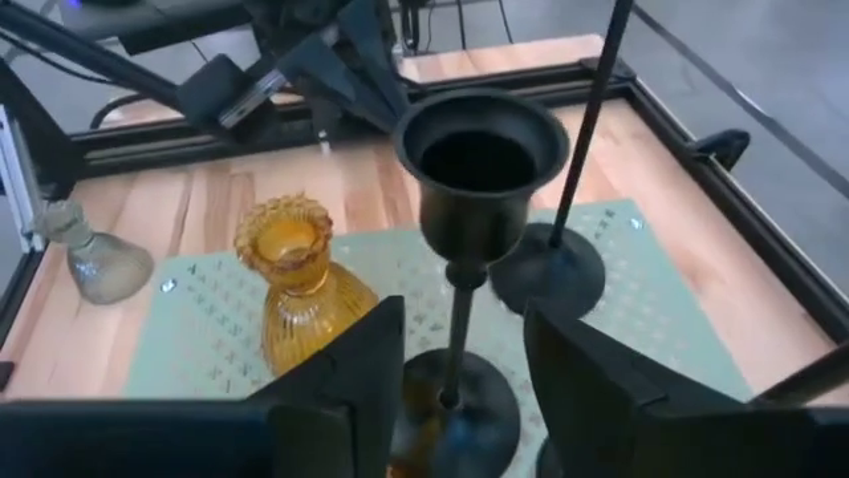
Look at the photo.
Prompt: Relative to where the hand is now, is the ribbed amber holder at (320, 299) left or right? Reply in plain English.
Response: Left.

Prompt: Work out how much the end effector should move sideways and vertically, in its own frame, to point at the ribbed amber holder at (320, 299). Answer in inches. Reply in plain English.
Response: Move 2.3 in left and 1.5 in down.

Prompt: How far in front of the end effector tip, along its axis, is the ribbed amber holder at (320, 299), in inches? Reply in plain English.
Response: That'd be 3.1 in.

